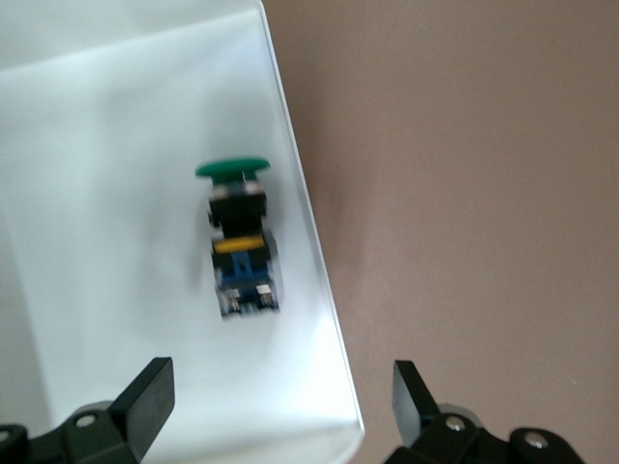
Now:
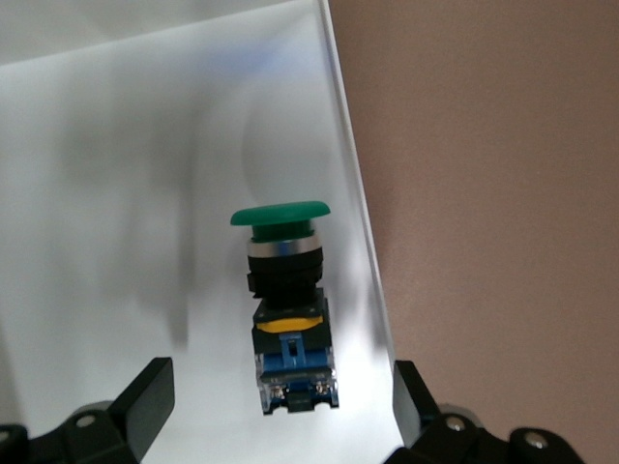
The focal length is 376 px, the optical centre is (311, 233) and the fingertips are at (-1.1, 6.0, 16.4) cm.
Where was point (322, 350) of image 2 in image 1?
[264, 265]
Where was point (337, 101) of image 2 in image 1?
[275, 87]
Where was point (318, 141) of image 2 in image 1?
[262, 116]
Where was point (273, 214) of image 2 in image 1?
[226, 167]
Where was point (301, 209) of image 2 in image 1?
[247, 163]
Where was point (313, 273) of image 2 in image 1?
[258, 209]
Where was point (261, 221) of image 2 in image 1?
[217, 171]
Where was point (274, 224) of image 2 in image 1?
[226, 173]
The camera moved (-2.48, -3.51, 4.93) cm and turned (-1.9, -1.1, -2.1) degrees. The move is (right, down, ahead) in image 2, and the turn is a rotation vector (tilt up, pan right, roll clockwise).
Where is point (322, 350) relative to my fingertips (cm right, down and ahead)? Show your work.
In image 1: (264, 265)
Lens distortion: small
With the camera's turn undone = (264, 265) rotated by (1.9, 1.1, 2.1) degrees = (271, 251)
Shift in y = 251 - 350 = -99 px
Pixels from centre = 251 - 233 = 18 px
Depth = (focal length * move down - pixels from centre * move ahead) / shift = (376 * (-3.51) - 18 * 4.93) / (-99) = (-1319.76 - 88.74) / (-99) = -1408.5 / (-99) = 14.2 cm
Right of the camera = (x - centre x) * depth / focal length = (322 - 311) * 14.2 / 376 = 0.4 cm
Down from the camera = (y - centre y) * depth / focal length = (350 - 233) * 14.2 / 376 = 4.4 cm
From the fingertips = (right, down, depth) - fingertips = (0.4, 4.4, 14.2) - (-1.1, 6.0, 16.4) = (1.5, -1.6, -2.2) cm
Would closing now pinch that exact spot? maybe
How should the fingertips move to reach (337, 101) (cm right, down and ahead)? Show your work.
In image 1: (275, 87)
Lens distortion: small
With the camera's turn undone = (275, 87) rotated by (1.9, 1.1, 2.1) degrees = (287, 72)
Shift in x = 287 - 337 = -50 px
Pixels from centre = 287 - 311 = -24 px
Depth = (focal length * move right - pixels from centre * move ahead) / shift = (376 * (-2.48) - (-24) * 4.93) / (-50) = (-932.48 - (-118.32)) / (-50) = -814.16 / (-50) = 16.3 cm
Right of the camera = (x - centre x) * depth / focal length = (337 - 311) * 16.3 / 376 = 1.1 cm
Down from the camera = (y - centre y) * depth / focal length = (101 - 233) * 16.3 / 376 = -5.7 cm
From the fingertips = (right, down, depth) - fingertips = (1.1, -5.7, 16.3) - (-1.1, 6.0, 16.4) = (2.2, -11.7, -0.1) cm
Would closing now pinch that exact spot? no
